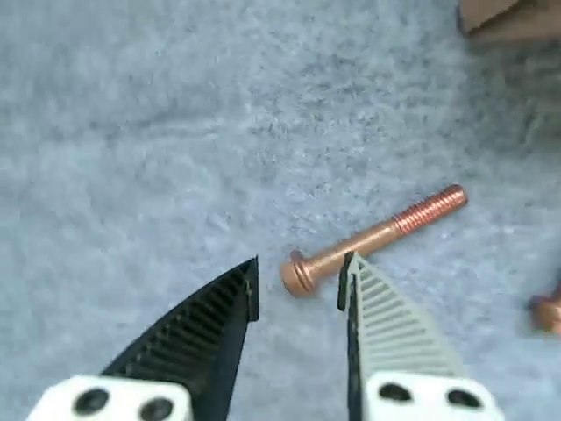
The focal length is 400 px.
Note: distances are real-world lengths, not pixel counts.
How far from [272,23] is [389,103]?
48 mm

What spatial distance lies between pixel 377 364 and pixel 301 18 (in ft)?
0.353

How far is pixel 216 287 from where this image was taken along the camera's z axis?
110 millimetres

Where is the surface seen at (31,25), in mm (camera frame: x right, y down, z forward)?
(-84, -62, 138)

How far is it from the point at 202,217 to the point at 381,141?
73 millimetres

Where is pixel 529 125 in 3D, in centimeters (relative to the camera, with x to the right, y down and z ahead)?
(8.7, -2.7, 13.5)

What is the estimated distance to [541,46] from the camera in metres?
0.128

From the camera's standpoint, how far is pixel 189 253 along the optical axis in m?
0.160

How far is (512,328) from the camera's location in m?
0.159

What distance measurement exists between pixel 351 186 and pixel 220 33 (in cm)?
7.0

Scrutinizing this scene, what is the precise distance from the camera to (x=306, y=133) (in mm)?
142

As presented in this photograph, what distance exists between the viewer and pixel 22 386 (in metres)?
0.187

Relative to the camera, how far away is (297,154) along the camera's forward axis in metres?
0.145

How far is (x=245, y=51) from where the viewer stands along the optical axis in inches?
5.36

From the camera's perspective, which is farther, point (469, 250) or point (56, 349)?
point (56, 349)

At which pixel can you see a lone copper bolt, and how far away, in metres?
[373,237], 0.147 metres

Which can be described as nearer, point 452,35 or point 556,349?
point 452,35
